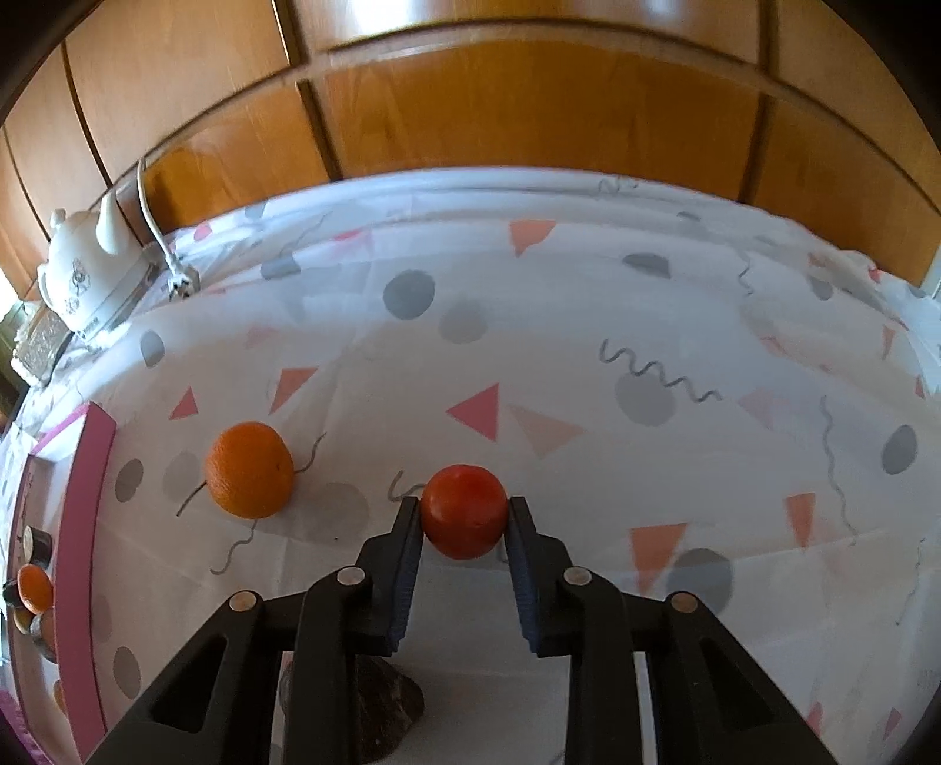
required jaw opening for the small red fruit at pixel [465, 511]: 1 in
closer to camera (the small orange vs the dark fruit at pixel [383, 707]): the dark fruit
